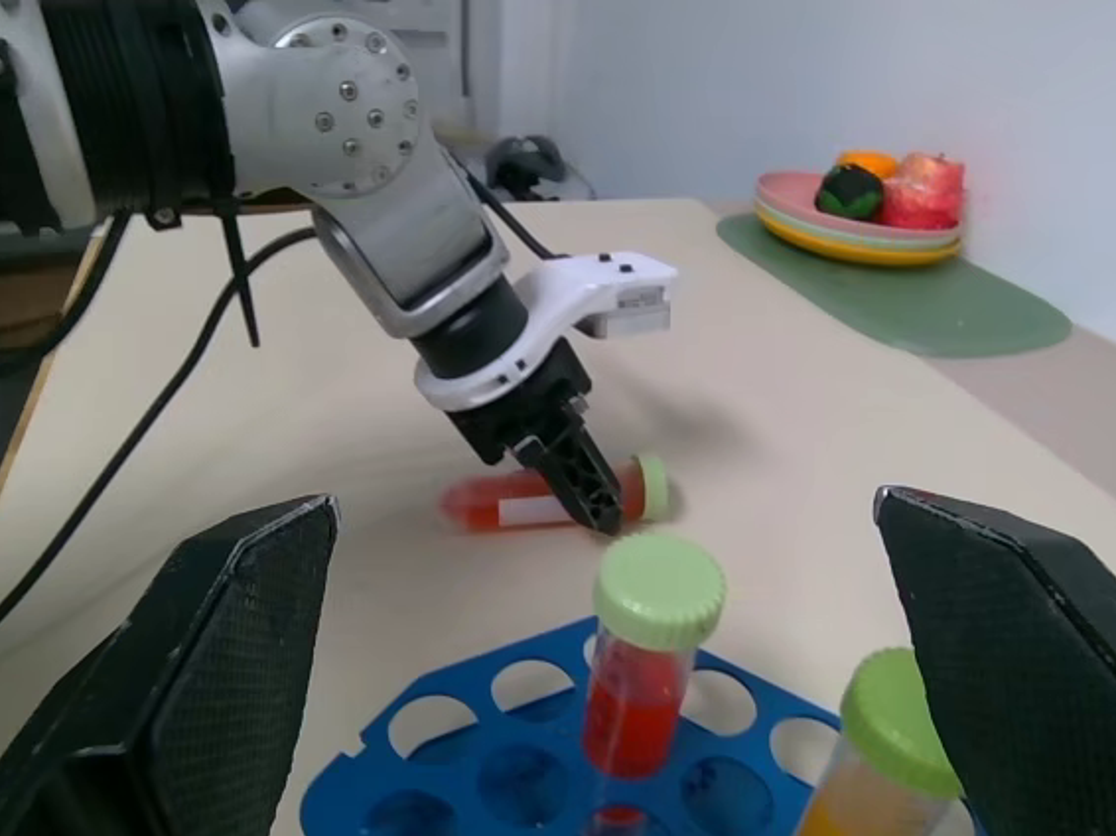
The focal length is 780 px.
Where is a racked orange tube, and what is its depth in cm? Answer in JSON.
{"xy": [511, 501], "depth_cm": 36.1}
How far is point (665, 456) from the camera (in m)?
0.431
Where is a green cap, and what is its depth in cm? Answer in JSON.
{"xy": [659, 592], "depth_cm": 19.0}
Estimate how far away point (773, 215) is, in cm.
72.6
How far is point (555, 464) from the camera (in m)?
0.342
